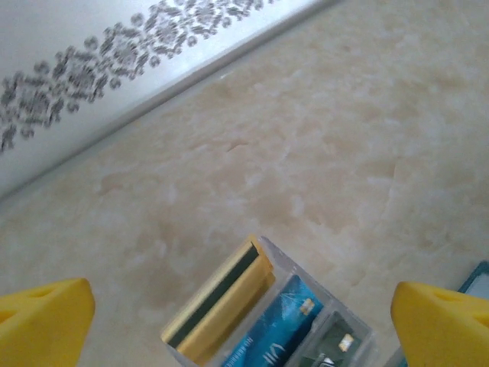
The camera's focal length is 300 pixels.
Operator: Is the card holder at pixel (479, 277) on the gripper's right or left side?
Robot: Right
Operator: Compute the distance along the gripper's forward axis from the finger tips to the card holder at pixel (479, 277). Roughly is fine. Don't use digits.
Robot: Twelve centimetres
